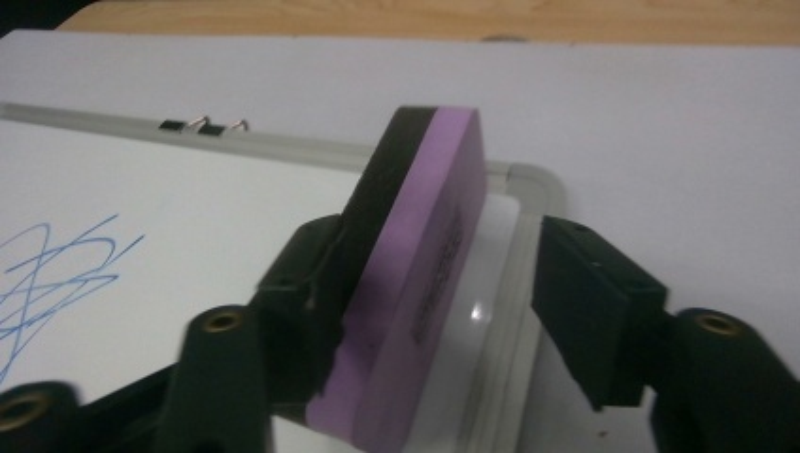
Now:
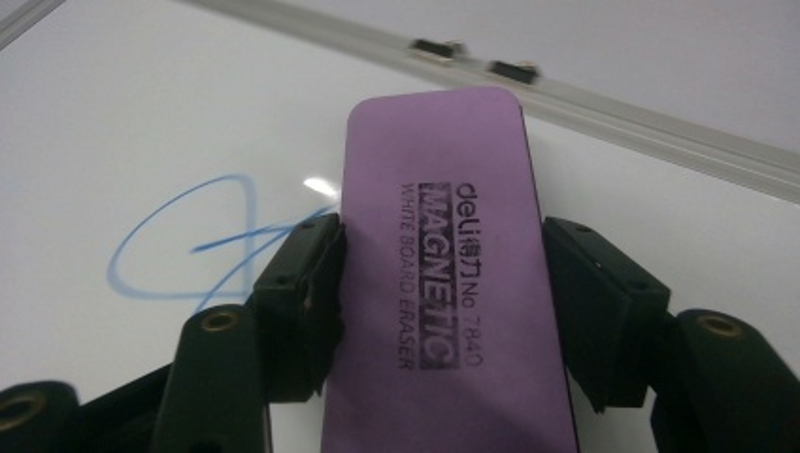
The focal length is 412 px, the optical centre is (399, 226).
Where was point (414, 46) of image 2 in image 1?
[161, 125]
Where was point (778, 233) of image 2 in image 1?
[328, 189]
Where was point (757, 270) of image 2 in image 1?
[310, 212]
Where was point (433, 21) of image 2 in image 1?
[194, 107]
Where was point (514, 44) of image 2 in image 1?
[237, 111]
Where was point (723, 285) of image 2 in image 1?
[290, 224]
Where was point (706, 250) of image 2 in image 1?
[288, 207]
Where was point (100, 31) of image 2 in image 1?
out of view
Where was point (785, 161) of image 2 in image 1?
[346, 148]
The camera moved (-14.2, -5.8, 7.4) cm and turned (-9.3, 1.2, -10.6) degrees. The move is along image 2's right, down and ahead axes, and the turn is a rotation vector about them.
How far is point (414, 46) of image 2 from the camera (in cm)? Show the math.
Match in image 1: (161, 125)
Lens distortion: small
Corrected for the turn = (161, 125) rotated by (9.3, -1.2, 10.6) degrees = (164, 2)
Shift in x = 164 - 414 = -250 px
Pixels from centre = 164 - 399 = -235 px
Depth = (focal length * move right - pixels from centre * move ahead) / shift = (412 * (-14.2) - (-235) * 7.4) / (-250) = (-5850.4 - (-1739)) / (-250) = -4111.4 / (-250) = 16.4 cm
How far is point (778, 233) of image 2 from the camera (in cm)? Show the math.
Match in image 1: (328, 189)
Lens distortion: small
Corrected for the turn = (328, 189) rotated by (9.3, -1.2, 10.6) degrees = (331, 106)
Shift in x = 331 - 778 = -447 px
Pixels from centre = 331 - 399 = -68 px
Depth = (focal length * move right - pixels from centre * move ahead) / shift = (412 * (-14.2) - (-68) * 7.4) / (-447) = (-5850.4 - (-503.2)) / (-447) = -5347.2 / (-447) = 12.0 cm
